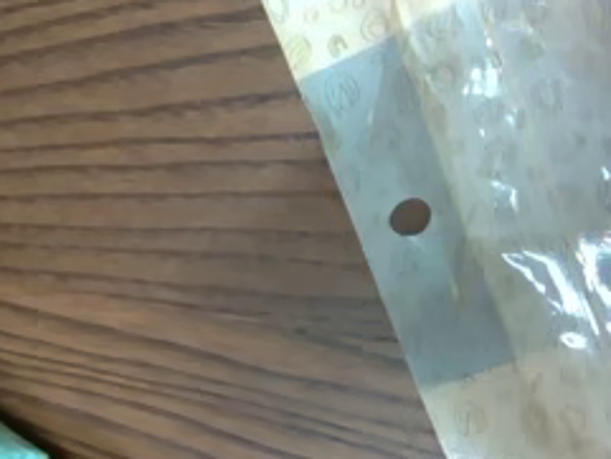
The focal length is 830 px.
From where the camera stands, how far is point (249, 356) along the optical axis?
21.4 cm

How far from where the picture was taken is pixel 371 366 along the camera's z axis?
0.20 m

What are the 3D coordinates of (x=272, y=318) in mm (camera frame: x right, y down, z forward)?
(-9, 22, 209)

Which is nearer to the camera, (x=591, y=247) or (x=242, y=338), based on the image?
(x=591, y=247)

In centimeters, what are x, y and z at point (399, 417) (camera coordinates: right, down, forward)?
(2.1, 4.5, 20.4)

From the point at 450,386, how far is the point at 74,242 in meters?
0.11

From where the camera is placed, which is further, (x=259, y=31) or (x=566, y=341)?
(x=259, y=31)

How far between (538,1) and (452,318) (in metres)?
0.06

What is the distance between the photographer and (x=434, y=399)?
0.18 m

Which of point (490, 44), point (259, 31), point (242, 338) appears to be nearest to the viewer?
point (490, 44)

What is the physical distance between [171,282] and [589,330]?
9.9cm

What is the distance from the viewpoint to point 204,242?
0.21 m

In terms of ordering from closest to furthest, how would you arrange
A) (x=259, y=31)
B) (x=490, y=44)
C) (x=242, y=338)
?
(x=490, y=44) < (x=259, y=31) < (x=242, y=338)

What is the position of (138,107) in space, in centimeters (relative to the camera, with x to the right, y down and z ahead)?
(-4.2, -3.1, 20.7)

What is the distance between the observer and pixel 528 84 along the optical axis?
0.16 metres

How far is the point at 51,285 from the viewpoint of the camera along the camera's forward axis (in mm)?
232

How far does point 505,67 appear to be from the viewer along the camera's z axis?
15.6cm

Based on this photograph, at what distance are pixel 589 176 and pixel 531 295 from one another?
0.03 metres

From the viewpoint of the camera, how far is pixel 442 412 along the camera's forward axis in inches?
6.97

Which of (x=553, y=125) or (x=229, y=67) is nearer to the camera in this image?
(x=553, y=125)

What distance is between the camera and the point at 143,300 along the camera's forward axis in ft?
0.73
